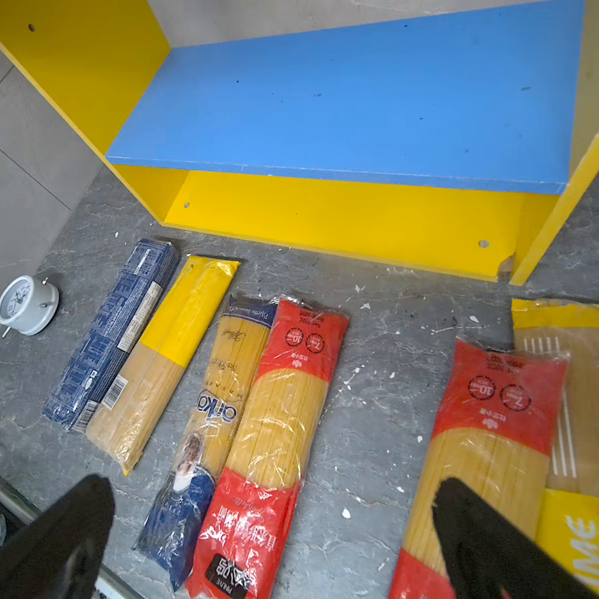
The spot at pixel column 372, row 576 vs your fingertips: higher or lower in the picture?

In the picture, the spot at pixel column 372, row 576 appears lower than the fingertips.

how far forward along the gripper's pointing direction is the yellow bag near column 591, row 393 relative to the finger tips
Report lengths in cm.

Around 14.9 centimeters forward.

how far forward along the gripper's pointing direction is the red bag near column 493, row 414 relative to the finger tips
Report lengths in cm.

Around 14.8 centimeters forward.

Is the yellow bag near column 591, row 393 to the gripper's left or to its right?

Going by the photo, right.

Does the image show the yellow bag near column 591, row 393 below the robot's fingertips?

No.

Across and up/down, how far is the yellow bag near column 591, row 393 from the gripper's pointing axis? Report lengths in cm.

It's 26.6 centimeters right and 10.2 centimeters down.

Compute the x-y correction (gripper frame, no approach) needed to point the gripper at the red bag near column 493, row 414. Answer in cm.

Go 18.9 centimeters right and 12.1 centimeters down.

